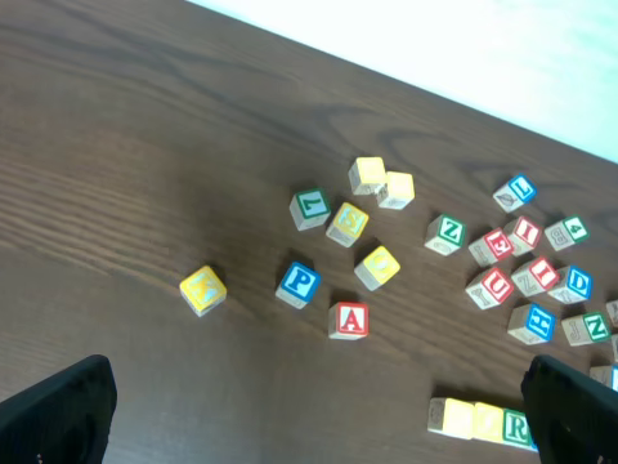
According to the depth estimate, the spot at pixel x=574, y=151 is 0.581 m from the camera.
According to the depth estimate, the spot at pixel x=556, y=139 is 0.582 m from the camera.
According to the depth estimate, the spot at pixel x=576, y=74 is 0.486 m from the camera.
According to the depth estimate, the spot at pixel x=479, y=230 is 0.492 m from the camera.
